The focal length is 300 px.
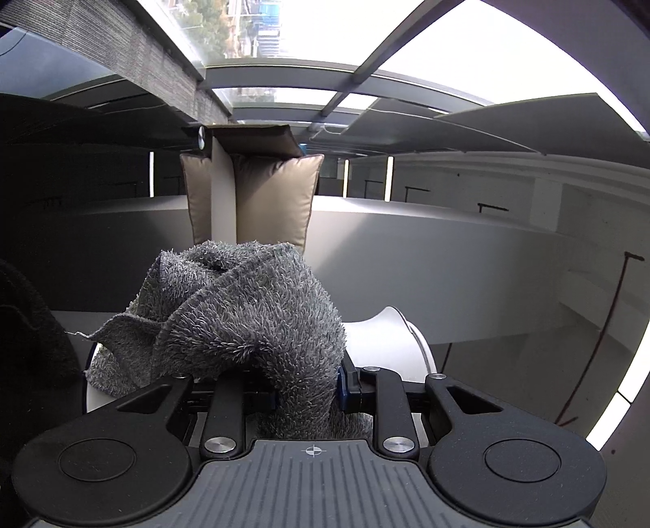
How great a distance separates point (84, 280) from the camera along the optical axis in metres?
1.70

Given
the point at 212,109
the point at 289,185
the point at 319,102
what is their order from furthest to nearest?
the point at 319,102 > the point at 212,109 > the point at 289,185

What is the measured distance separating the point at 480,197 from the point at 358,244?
12.324ft

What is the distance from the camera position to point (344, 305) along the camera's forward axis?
2084 millimetres

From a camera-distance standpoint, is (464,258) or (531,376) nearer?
(464,258)

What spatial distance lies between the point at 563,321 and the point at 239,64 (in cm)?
412.9

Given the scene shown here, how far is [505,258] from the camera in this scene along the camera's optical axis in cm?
223.1

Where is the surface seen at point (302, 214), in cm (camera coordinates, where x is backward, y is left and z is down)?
(-147.2, 5.8, -35.3)

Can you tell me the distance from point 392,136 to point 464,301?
8.988 ft

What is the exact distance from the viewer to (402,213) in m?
1.97

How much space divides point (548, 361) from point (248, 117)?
4831 mm

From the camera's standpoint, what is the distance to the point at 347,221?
1895 millimetres

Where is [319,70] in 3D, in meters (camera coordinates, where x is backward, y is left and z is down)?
(-1.928, -0.042, -1.687)

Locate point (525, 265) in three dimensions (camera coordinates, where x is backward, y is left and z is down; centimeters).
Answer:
(-230.6, -195.7, -19.2)

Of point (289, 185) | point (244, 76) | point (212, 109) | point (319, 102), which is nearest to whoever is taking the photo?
point (289, 185)

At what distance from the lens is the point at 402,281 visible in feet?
6.91

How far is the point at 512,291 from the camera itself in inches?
93.08

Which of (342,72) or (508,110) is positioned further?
(342,72)

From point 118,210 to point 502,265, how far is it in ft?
9.77

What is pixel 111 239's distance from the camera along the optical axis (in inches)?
65.19

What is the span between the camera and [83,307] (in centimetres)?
177.6

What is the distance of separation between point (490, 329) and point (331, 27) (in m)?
2.71

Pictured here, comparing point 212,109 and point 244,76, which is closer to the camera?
point 244,76
